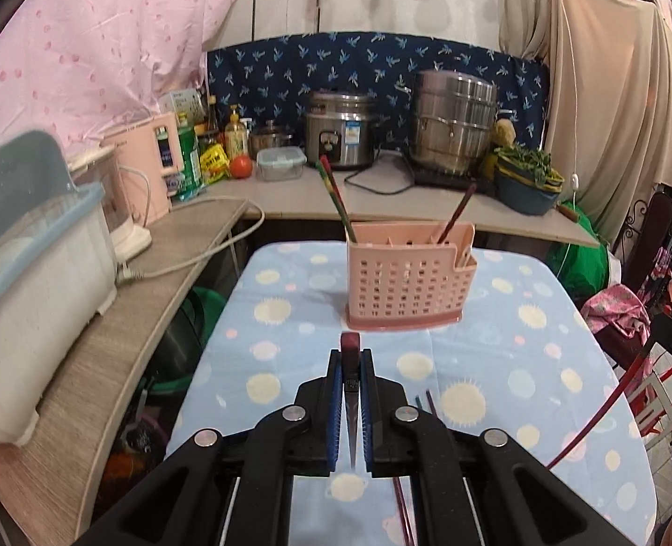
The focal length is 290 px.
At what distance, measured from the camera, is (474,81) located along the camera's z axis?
60.3 cm

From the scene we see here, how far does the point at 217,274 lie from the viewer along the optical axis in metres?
0.746

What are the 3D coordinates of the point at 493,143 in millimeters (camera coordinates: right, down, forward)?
(557, -473, 843)

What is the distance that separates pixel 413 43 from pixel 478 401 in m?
1.171

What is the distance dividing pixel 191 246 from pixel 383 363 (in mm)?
400

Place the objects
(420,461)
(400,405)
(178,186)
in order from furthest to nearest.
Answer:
(178,186), (400,405), (420,461)

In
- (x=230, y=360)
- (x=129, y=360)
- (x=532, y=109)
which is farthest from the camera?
(x=532, y=109)

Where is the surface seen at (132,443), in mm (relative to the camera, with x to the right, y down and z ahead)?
(-437, 352, 413)

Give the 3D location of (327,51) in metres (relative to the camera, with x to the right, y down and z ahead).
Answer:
(-0.047, -0.856, 0.871)

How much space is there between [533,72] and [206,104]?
1407 millimetres

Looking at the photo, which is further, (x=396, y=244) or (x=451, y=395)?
(x=396, y=244)

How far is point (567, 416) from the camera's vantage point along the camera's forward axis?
0.865 ft

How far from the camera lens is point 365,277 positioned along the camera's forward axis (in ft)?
1.209

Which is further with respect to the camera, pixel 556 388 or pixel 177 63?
pixel 177 63

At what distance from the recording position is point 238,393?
1.093ft

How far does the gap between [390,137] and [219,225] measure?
86.7cm

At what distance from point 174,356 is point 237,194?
466 millimetres

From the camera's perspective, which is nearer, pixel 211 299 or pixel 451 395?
pixel 451 395

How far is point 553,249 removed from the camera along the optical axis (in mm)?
830

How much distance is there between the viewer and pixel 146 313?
0.353m

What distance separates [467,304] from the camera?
0.457 metres

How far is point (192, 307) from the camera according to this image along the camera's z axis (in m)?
0.661

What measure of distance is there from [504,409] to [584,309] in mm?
825
